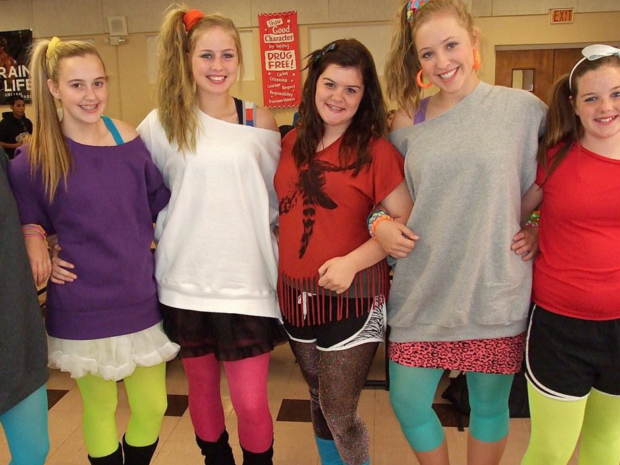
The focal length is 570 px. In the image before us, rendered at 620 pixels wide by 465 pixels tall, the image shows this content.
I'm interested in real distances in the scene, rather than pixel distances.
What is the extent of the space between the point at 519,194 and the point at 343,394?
0.75 m

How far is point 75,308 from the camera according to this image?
5.24 ft

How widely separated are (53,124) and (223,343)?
0.79 meters

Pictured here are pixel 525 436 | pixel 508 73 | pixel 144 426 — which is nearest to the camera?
pixel 144 426

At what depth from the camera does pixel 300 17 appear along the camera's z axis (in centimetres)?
716

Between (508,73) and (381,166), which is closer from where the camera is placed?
(381,166)

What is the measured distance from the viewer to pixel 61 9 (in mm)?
7551

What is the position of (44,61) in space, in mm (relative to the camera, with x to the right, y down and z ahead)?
(-737, -473, 1573)

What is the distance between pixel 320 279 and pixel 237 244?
28 centimetres

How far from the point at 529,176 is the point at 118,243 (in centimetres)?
113

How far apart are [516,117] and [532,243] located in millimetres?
333

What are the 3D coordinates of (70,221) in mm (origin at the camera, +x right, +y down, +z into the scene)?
(-665, -32, 1567)

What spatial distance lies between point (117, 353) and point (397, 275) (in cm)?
83

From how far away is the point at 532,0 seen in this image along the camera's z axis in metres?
6.87

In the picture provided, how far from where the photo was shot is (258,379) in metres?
1.78

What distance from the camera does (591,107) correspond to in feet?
4.71

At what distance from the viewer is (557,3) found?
22.6 ft

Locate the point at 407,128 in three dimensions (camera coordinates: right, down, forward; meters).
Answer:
(0.27, -0.29, 1.62)

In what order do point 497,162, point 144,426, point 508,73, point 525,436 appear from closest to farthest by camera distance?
point 497,162, point 144,426, point 525,436, point 508,73

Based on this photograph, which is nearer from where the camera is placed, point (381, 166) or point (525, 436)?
point (381, 166)

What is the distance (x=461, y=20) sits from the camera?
5.04 feet

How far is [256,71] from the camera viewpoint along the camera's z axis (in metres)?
7.36

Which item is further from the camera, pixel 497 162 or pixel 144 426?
pixel 144 426
